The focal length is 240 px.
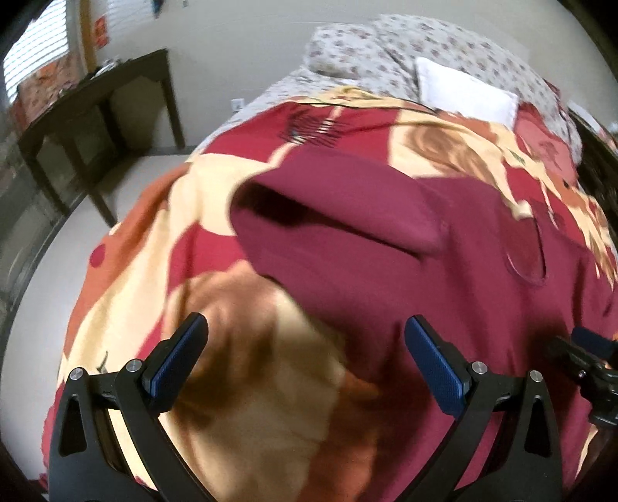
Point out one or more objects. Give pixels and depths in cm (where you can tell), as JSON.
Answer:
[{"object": "folded white cloth", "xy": [464, 93], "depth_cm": 51.6}, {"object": "dark wooden table", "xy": [114, 81]}]

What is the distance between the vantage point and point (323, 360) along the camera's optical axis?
15.3cm

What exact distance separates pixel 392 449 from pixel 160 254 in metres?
0.241

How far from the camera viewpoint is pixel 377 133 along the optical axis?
1.044 ft

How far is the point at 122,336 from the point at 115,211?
4.832ft

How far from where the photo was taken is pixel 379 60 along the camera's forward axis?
59.4cm

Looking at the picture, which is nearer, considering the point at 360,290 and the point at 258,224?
the point at 360,290

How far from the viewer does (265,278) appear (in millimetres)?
177

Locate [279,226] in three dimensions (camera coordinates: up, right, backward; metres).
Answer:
(0.021, -0.021, -0.187)

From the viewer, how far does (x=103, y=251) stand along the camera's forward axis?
19.1 cm

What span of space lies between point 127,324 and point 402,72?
948mm

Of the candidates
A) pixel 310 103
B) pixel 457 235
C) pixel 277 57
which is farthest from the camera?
pixel 277 57

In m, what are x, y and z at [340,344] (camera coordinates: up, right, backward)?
(-0.065, 0.024, -0.160)

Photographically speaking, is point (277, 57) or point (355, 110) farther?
point (277, 57)

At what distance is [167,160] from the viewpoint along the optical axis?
1.442 metres

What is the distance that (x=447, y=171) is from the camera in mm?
265

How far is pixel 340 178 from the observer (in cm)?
16.9

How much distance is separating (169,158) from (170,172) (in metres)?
1.556
